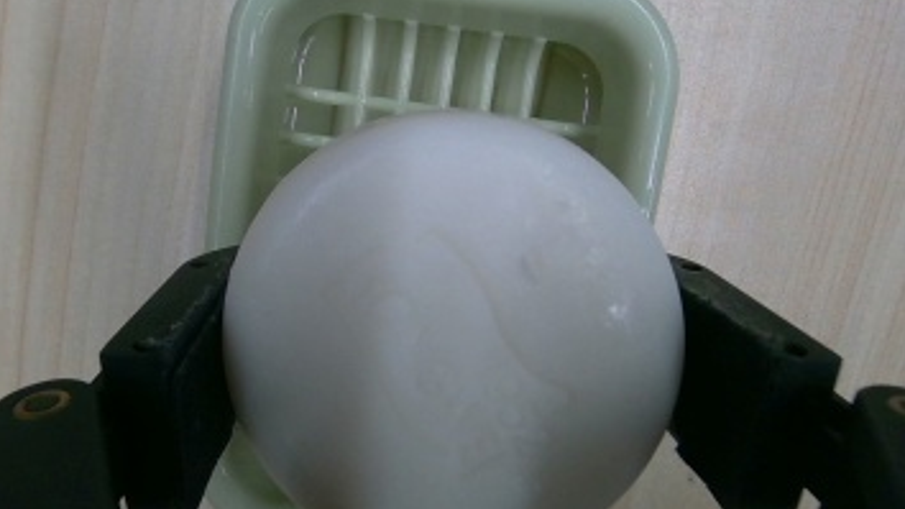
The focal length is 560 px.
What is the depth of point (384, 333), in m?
0.068
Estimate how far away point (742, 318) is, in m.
0.072
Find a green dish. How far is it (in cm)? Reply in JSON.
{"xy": [256, 106], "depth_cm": 10.4}
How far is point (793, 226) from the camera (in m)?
0.135
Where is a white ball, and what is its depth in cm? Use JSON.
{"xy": [448, 336], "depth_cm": 6.8}
